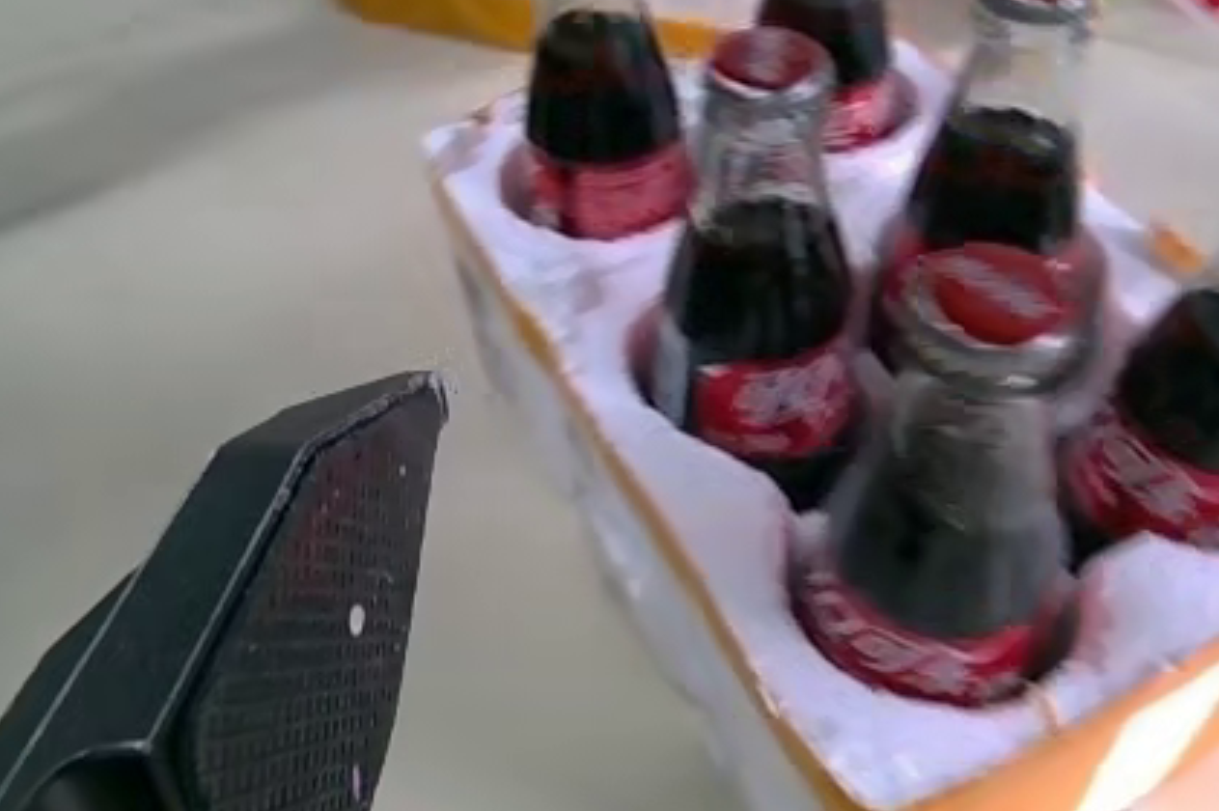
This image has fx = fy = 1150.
(1) What's the minimum gripper opening that fits around the cola bottle at [754, 354], in mm?
Solution: I'd put it at 42 millimeters.
(2) What would a ruler say the cola bottle at [754, 354] is, lengthwise, in mm?
Solution: It's 102 millimeters long.
